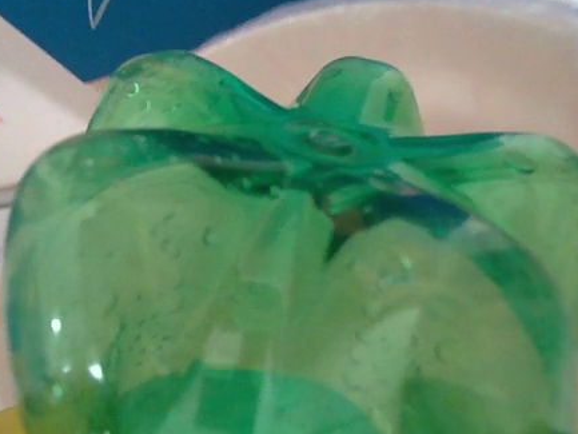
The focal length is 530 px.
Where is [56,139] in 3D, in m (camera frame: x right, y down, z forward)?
(-0.265, -0.088, 0.583)

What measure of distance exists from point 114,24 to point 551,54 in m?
0.363

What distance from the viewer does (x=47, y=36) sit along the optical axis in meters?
0.428

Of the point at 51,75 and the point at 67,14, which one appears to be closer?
the point at 67,14

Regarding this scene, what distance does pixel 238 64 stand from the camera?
0.639 ft

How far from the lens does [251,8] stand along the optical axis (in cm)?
40.2

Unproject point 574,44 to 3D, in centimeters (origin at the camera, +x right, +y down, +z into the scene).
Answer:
(7.4, -4.5, 14.1)

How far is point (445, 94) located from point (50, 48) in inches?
15.30

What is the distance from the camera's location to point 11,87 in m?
0.493

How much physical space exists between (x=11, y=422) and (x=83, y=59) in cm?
44.4

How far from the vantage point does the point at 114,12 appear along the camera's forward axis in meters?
0.405

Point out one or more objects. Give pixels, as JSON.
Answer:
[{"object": "green clear plastic bottle", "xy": [313, 327]}]

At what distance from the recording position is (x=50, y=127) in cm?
55.9

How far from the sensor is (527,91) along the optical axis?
155 mm

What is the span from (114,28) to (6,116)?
204 millimetres

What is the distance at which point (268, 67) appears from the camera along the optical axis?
193 mm
